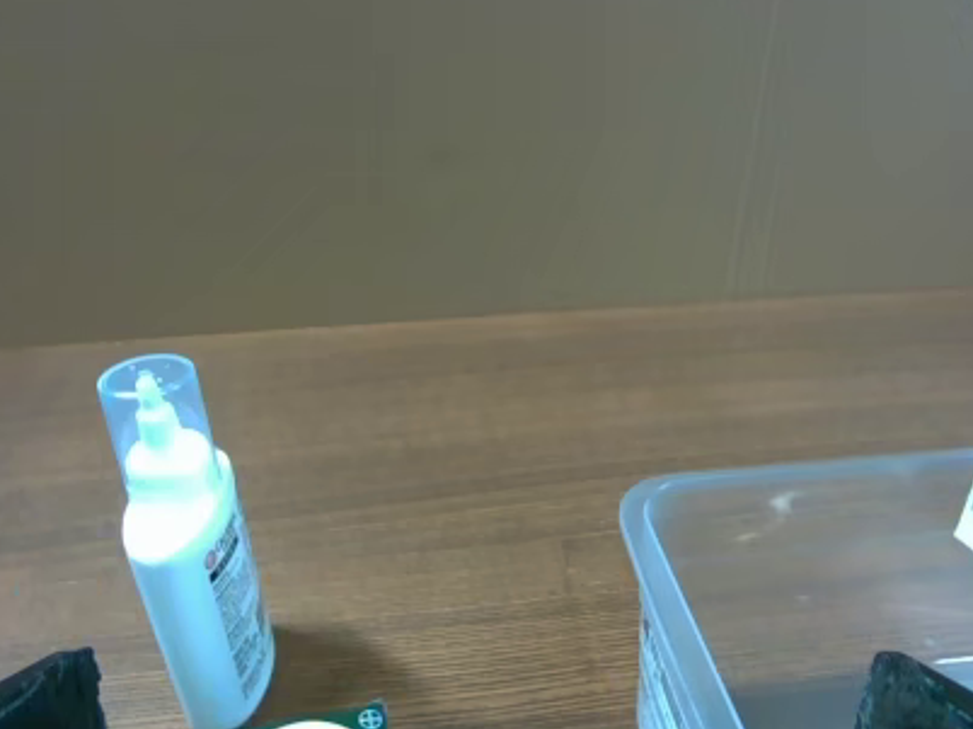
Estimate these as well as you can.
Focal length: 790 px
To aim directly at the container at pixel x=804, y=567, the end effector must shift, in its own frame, down.
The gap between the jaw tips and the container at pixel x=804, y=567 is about 23.8 cm.
